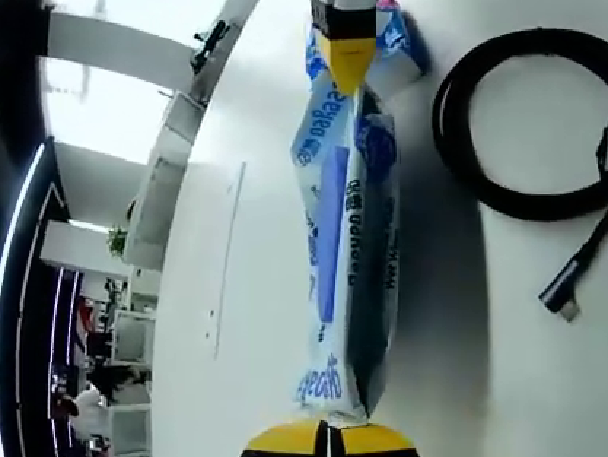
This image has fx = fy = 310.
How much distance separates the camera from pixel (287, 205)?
Pixel (287, 205) has a depth from the camera of 31.4 centimetres.
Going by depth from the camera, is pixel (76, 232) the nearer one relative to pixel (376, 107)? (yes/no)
No
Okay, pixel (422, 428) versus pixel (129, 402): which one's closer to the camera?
Between pixel (129, 402) and pixel (422, 428), the nearer to the camera turns out to be pixel (422, 428).
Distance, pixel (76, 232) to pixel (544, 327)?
Measured in 3D, the distance from pixel (76, 232) to pixel (544, 327) is 511.4 centimetres.
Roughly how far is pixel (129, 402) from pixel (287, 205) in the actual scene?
A string stretched from pixel (129, 402) to pixel (287, 205) would measure 222.9 centimetres.
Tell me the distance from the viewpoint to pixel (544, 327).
By my estimate, pixel (544, 327) is 9.8 centimetres from the camera.
